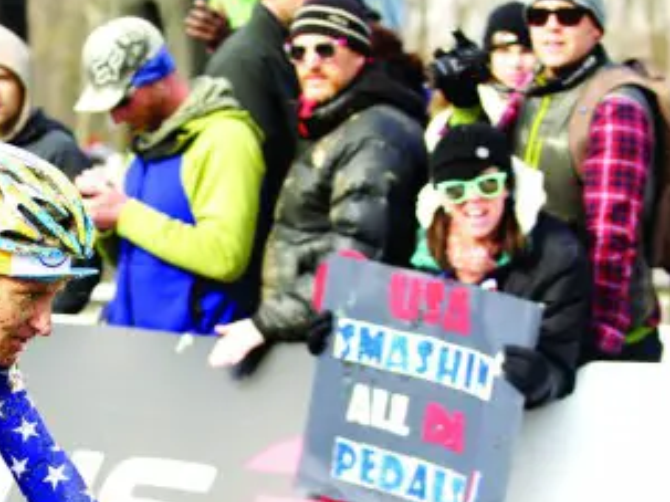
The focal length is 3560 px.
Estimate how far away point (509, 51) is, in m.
13.19
